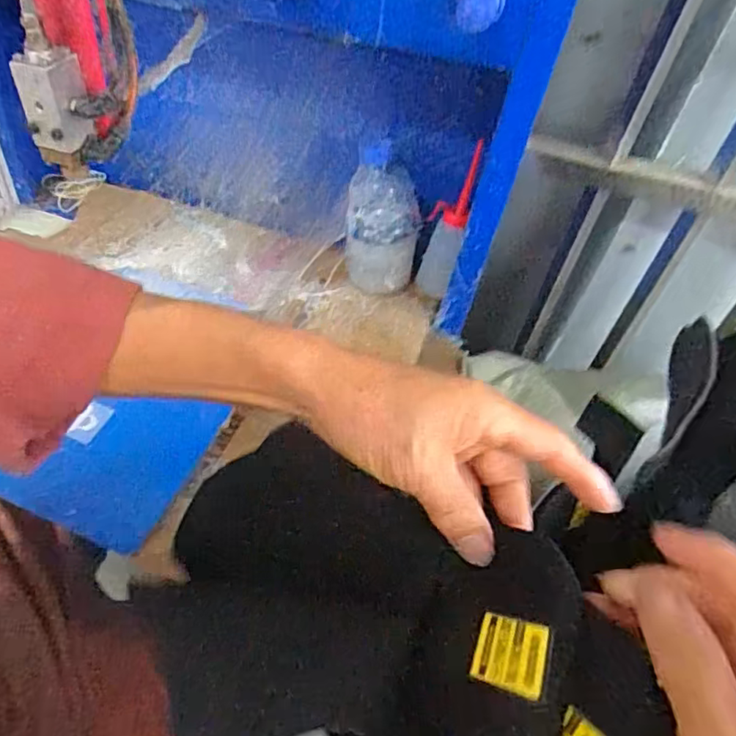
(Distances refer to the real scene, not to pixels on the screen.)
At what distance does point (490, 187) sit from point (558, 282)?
0.219 metres

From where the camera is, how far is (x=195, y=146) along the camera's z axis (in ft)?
2.440

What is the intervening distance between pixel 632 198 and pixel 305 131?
383mm

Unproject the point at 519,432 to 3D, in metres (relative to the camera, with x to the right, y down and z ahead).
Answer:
(0.070, 0.031, 0.288)

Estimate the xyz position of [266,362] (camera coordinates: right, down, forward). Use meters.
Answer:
(-0.052, -0.003, 0.276)

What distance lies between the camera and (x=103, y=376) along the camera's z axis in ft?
0.952

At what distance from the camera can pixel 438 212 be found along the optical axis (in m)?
0.673

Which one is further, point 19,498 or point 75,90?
point 19,498

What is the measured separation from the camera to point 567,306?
2.626ft

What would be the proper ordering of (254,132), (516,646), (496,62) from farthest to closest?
(254,132) > (496,62) > (516,646)

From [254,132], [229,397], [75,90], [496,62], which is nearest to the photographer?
[229,397]

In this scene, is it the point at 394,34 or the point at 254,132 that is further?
the point at 254,132

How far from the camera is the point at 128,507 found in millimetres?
493

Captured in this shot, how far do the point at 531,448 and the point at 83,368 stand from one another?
23.0 cm

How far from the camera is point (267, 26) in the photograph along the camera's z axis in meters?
0.568

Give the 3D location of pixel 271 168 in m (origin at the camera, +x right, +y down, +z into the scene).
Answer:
(-0.132, -0.263, 0.736)

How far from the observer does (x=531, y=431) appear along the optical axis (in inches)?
11.40

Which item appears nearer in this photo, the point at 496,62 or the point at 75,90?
the point at 75,90

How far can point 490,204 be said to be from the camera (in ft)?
1.948

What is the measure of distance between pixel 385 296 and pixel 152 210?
0.365 meters

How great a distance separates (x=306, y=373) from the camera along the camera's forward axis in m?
0.274

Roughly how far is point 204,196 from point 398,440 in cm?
64.8

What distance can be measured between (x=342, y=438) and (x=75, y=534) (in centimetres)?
32.7
